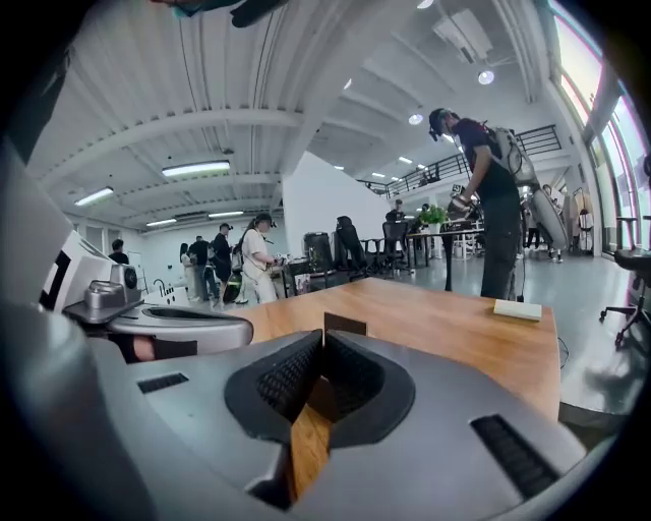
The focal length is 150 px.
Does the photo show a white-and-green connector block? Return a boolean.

false

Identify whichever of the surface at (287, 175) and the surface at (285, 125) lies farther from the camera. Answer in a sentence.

The surface at (287, 175) is further away.

